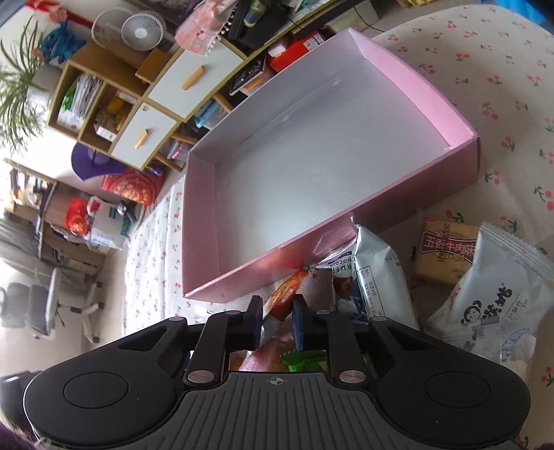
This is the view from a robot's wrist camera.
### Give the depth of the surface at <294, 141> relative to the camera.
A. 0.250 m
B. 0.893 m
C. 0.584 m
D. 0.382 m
A. 0.250 m

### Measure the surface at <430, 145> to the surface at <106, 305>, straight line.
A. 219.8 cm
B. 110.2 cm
A. 219.8 cm

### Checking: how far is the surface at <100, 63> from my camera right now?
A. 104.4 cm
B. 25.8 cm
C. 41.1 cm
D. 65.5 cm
D. 65.5 cm

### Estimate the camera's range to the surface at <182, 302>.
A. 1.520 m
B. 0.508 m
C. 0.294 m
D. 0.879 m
C. 0.294 m

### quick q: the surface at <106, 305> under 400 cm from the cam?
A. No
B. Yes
B. Yes

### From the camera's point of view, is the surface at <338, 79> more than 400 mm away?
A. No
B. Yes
A. No

